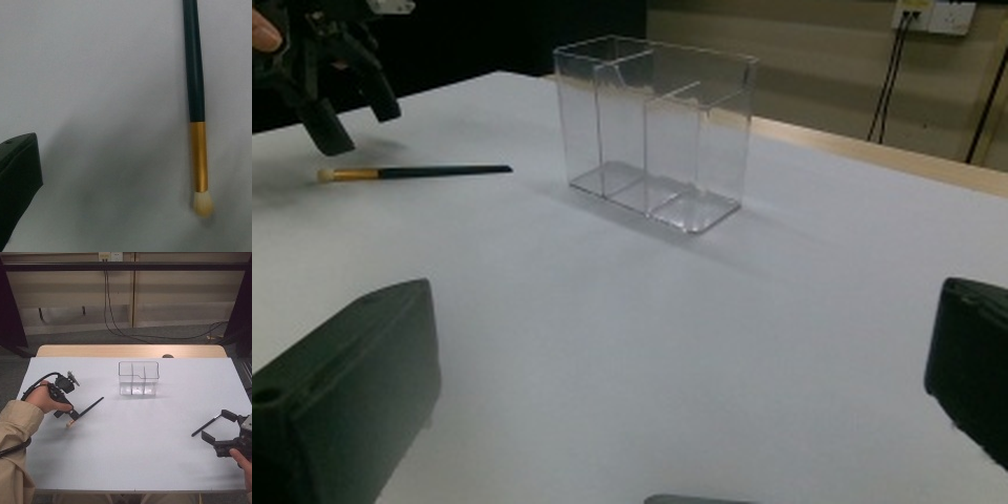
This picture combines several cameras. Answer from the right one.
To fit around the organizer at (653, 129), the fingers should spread 0.133 m.
